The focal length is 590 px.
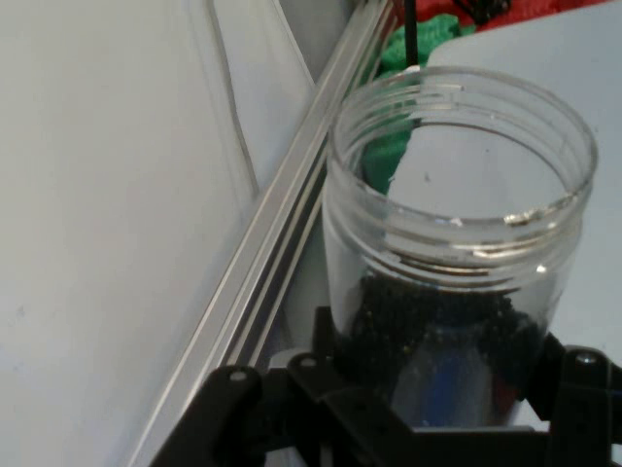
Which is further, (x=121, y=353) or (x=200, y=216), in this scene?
(x=200, y=216)

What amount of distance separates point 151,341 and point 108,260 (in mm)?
96

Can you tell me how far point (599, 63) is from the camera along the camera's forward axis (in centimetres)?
63.4

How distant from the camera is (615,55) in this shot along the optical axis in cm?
63.4

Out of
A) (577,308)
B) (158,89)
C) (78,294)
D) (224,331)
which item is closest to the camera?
(577,308)

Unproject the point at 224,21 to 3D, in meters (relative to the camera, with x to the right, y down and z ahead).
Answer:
(-0.109, -0.268, 0.750)

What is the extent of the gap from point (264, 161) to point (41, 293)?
0.368m

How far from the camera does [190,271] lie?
0.650 m

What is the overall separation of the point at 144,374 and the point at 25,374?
127 mm

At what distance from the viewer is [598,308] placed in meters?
0.417

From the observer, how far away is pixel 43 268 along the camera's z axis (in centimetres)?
49.2

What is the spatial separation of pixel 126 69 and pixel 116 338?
0.266 metres

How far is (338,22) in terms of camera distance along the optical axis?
1046 millimetres

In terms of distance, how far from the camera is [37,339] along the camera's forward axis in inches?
18.98

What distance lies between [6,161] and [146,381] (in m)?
0.242

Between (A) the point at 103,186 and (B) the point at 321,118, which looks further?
(B) the point at 321,118

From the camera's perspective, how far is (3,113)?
0.472 meters

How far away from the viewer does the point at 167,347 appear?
1.981 feet

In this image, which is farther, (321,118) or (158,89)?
(321,118)

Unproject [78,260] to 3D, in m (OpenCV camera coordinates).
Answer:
(-0.206, 0.024, 0.523)

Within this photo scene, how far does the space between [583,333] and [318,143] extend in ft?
1.485

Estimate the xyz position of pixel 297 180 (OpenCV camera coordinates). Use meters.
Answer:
(-0.016, -0.066, 0.728)

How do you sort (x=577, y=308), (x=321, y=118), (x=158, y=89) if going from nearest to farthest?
(x=577, y=308) < (x=158, y=89) < (x=321, y=118)
